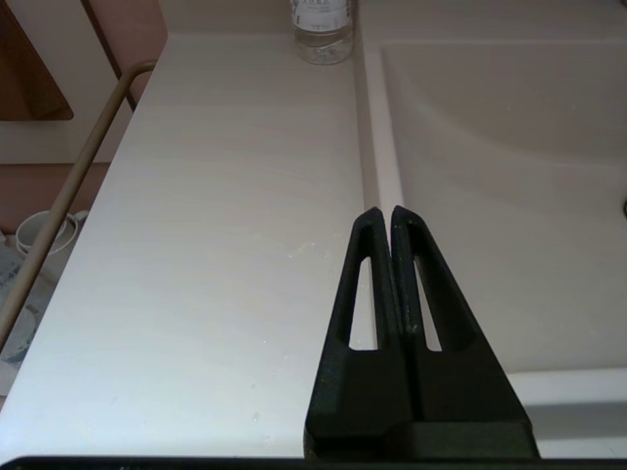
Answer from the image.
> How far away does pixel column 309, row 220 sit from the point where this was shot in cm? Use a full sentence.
Pixel column 309, row 220 is at a depth of 33.0 centimeters.
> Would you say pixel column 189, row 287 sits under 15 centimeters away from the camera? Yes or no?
No.
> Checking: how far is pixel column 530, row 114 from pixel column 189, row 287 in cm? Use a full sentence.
The distance separating pixel column 530, row 114 and pixel column 189, row 287 is roughly 37.0 centimeters.
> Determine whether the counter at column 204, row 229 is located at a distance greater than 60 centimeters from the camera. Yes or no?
No.
